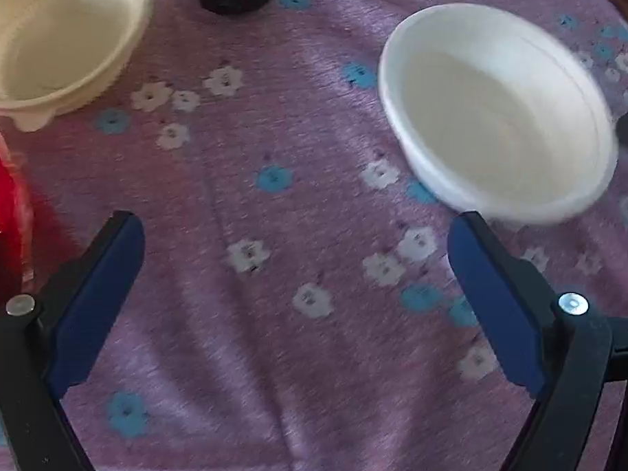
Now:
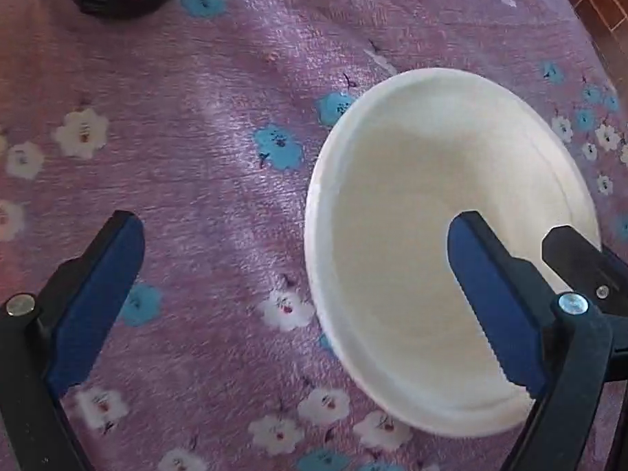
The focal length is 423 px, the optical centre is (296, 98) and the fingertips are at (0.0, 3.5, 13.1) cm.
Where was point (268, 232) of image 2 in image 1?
[361, 126]
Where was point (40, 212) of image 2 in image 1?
[200, 129]
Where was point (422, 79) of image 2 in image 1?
[445, 10]
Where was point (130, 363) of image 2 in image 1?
[270, 219]
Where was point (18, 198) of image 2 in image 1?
[183, 122]
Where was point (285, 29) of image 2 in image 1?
[353, 9]
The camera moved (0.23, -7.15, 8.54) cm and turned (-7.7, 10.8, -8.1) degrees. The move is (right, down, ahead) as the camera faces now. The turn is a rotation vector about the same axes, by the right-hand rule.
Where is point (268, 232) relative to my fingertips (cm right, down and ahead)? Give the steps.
In image 1: (361, 126)
Lens distortion: small
Corrected for the turn = (361, 126) rotated by (7.7, -10.8, 8.1) degrees = (280, 72)
Parallax in y = 72 - 232 = -160 px
Pixels from centre = 72 - 98 = -26 px
Depth = (focal length · move down - pixels from centre · move ahead) / parallax = (423 · (-7.15) - (-26) · 8.54) / (-160) = (-3024.45 - (-222.04)) / (-160) = -2802.41 / (-160) = 17.5 cm
Right of the camera ≈ -1.2 cm
Down from the camera ≈ 5.7 cm
From the fingertips = (right, down, depth) - fingertips = (-1.2, 5.7, 17.5) - (0.0, 3.5, 13.1) = (-1.2, 2.2, 4.4) cm
Would closing now pinch that exact spot? no
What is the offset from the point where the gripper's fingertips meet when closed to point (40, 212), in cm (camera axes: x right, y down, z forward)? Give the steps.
In image 1: (200, 129)
Lens distortion: too large to triangulate
Depth by eye ≈ 14.4 cm
Right of the camera ≈ -10.4 cm
Down from the camera ≈ 4.6 cm
From the fingertips = (right, down, depth) - fingertips = (-10.4, 4.6, 14.4) - (0.0, 3.5, 13.1) = (-10.4, 1.1, 1.3) cm
Would closing now pinch that exact spot? no
